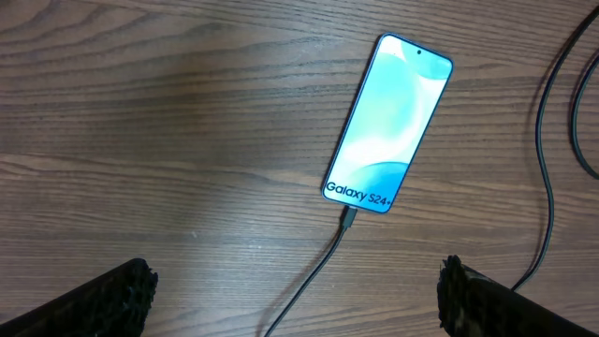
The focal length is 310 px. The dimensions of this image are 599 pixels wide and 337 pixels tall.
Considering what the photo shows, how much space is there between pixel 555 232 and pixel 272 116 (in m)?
0.373

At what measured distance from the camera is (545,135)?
0.325 meters

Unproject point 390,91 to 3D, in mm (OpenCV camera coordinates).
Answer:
(82, -71, 277)

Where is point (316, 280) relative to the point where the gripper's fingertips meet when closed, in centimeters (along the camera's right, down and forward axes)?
(1.9, 9.1, 24.5)

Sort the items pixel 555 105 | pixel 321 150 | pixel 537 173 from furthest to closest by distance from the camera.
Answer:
1. pixel 537 173
2. pixel 555 105
3. pixel 321 150

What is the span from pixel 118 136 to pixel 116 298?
22.5cm

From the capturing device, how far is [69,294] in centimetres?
6.9

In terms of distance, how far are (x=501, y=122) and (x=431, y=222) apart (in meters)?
0.127

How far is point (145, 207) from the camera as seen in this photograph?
0.286m

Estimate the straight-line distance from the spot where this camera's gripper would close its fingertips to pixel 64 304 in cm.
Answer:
5.9

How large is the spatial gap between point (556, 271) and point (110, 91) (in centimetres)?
54.8

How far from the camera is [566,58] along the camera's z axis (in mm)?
301

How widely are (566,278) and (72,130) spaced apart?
591 mm

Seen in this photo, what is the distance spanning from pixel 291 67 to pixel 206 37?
7.4cm

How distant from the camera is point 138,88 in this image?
0.253 m

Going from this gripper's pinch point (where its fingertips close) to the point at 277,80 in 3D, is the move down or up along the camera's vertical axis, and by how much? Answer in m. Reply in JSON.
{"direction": "up", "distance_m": 0.112}

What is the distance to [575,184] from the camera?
0.351 metres

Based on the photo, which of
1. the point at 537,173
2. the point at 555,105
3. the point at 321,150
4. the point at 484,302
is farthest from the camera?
the point at 537,173

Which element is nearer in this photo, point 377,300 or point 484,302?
point 484,302

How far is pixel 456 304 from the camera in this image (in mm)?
89

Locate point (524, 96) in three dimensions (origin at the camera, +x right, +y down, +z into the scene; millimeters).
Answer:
(228, -74, 307)

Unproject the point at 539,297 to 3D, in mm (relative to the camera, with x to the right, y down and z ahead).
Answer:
(319, 171, 401)

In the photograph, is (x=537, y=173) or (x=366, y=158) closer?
(x=366, y=158)

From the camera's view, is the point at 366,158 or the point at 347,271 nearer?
the point at 366,158

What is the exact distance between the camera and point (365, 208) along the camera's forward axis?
0.311m

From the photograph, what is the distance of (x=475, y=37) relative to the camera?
28.1 cm

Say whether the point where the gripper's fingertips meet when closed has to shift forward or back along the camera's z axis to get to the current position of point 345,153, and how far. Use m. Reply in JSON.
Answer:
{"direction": "forward", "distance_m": 0.195}
